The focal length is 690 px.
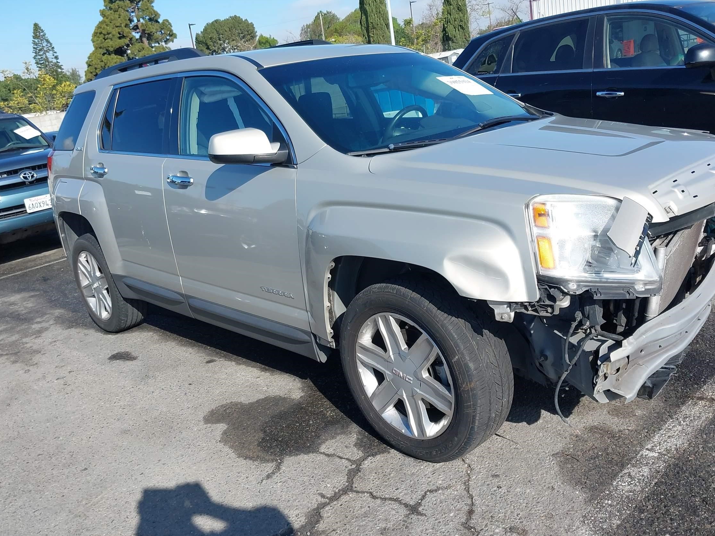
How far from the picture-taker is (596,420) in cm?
328

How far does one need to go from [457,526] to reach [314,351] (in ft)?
3.79

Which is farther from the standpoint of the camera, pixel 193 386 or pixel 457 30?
pixel 457 30

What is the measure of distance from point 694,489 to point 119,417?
298 cm

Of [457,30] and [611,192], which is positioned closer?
[611,192]

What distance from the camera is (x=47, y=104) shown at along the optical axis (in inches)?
1377

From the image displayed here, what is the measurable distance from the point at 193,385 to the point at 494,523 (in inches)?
88.2

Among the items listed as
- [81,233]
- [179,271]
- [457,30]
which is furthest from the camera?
[457,30]

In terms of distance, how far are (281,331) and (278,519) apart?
101 centimetres

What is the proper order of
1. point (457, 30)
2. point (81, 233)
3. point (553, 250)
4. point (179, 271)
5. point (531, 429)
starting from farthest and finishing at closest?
point (457, 30)
point (81, 233)
point (179, 271)
point (531, 429)
point (553, 250)

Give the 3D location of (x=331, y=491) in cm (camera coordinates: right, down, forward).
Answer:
(-11, 97, 300)

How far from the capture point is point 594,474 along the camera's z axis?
9.42ft

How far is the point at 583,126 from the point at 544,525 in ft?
6.27

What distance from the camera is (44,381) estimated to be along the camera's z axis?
4.66 meters

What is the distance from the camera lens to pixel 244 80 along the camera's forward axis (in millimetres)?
3616

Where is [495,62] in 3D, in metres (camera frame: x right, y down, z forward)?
(1.46, -2.17, 7.24)

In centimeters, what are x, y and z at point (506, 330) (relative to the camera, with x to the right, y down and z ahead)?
(63, 26, 289)

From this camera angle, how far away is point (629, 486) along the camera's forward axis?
2.76 meters

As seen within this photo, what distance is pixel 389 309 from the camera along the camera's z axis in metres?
2.90

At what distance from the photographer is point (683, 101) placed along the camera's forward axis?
19.0 feet

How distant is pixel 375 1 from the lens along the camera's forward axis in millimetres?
38935

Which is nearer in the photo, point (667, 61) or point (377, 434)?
point (377, 434)

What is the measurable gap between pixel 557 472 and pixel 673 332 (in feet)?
2.52
